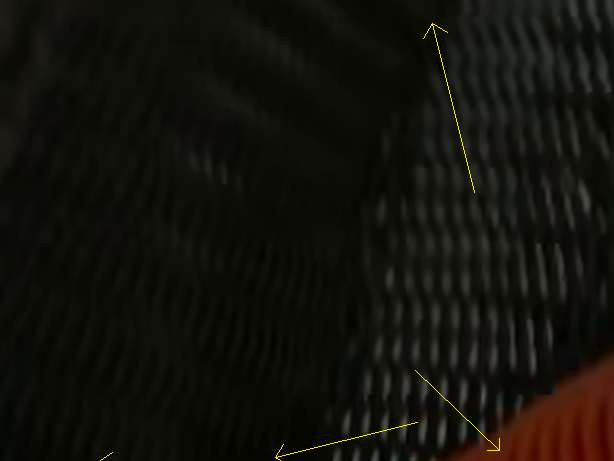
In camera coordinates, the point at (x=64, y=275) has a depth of 35.2 cm.
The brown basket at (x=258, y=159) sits 39.4 cm from the camera.
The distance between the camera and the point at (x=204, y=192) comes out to 38.1 cm.
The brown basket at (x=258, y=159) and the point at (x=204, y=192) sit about 2.1 cm from each other.
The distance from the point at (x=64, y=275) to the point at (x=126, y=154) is 3.6 cm.
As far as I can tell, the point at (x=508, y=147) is 41.3 cm from the camera.
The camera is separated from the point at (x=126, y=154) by 36.6 cm.
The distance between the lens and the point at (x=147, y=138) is 37.0 cm.
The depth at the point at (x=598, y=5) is 41.0 cm.
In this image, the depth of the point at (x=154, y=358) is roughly 36.8 cm.
